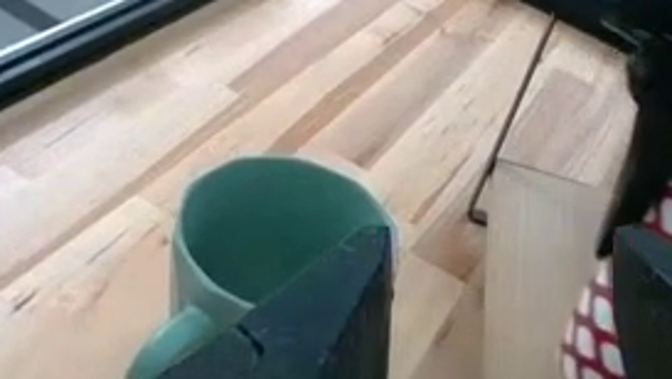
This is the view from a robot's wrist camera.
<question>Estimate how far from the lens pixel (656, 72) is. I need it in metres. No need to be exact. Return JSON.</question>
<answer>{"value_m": 0.26}</answer>
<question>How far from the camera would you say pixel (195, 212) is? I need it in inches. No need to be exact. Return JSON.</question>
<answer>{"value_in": 13}</answer>
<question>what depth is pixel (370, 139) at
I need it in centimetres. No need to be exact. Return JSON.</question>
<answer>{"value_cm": 54}</answer>
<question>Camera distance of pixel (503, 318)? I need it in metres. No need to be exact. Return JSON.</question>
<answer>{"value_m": 0.39}</answer>
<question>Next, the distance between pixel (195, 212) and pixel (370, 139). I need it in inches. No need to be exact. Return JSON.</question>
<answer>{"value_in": 9}</answer>
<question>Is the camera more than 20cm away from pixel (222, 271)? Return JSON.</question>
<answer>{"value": true}</answer>
